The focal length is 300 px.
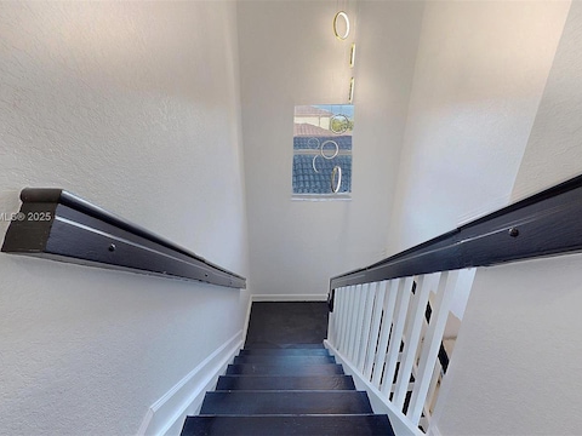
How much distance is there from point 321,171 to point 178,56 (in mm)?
2696

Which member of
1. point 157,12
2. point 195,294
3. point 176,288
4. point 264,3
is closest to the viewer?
point 157,12

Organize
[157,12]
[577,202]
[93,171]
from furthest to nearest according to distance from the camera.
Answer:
[157,12]
[93,171]
[577,202]

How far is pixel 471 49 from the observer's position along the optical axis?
1878 millimetres

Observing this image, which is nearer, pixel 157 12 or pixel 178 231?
pixel 157 12

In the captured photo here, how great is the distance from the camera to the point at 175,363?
119cm

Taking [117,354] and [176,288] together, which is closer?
[117,354]

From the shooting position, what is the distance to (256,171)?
141 inches

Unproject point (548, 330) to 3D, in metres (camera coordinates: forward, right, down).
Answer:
(0.57, 0.48, 0.21)

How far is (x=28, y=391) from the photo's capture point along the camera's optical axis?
49 centimetres

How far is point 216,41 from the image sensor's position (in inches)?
76.8

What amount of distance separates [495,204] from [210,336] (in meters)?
1.77

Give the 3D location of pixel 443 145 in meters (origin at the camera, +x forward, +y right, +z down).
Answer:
(2.31, 1.15, -0.55)

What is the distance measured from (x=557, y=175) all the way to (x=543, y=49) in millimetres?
1103

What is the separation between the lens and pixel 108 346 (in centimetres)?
73

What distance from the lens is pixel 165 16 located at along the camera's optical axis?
3.51 ft

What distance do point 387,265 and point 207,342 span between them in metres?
1.12

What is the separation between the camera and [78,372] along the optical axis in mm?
616

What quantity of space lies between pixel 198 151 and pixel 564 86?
141 cm

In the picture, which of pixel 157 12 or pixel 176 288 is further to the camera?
pixel 176 288

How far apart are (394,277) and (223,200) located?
1.45 m

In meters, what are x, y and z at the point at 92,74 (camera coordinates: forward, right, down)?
(0.65, -0.44, -0.32)

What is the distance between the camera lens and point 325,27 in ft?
9.36
